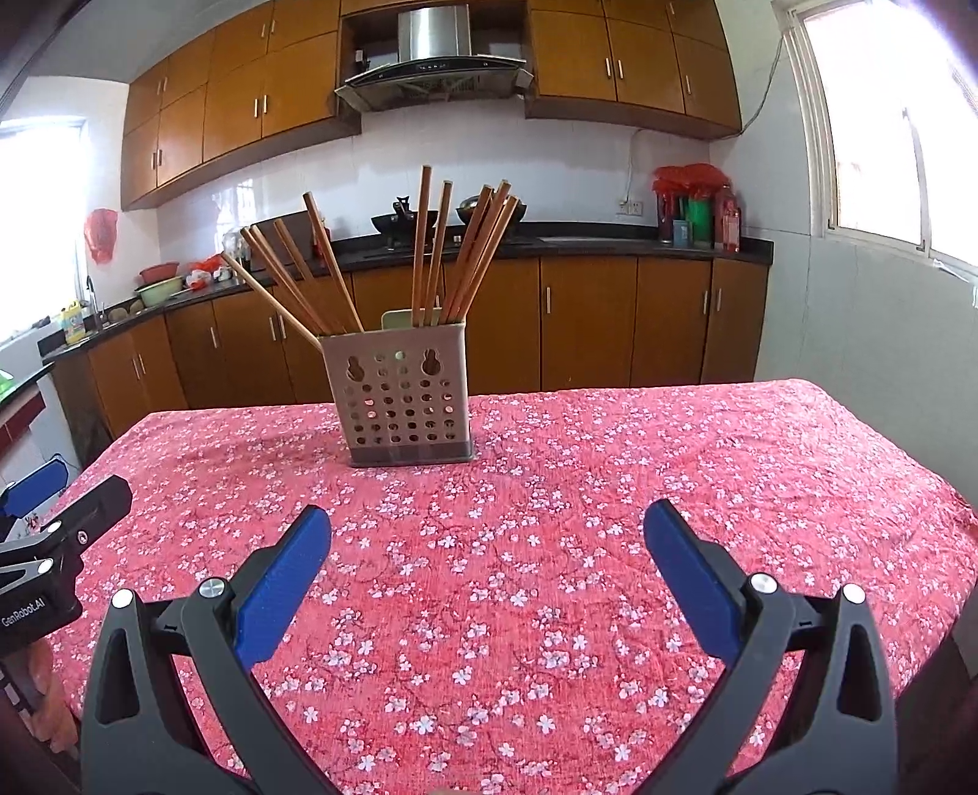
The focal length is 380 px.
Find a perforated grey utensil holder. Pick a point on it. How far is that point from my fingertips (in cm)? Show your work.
Where the fingertips would meet: pixel (491, 501), depth ≈ 12.9 cm
Perforated grey utensil holder: pixel (398, 384), depth ≈ 33.9 cm
Forward = object depth - fingertip depth = 33.9 - 12.9 = 21.0 cm
Right of the fingertips ≈ -8.2 cm
Down from the fingertips ≈ -4.8 cm
Total distance = sqrt(forward^2 + right^2 + down^2) = sqrt(21.0^2 + (-8.2)^2 + (-4.8)^2) = 23.0 cm
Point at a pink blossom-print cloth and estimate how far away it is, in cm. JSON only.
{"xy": [487, 630], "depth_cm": 20.6}
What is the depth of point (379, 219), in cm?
151.6
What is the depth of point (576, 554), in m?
0.260
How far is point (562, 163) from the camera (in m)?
1.741
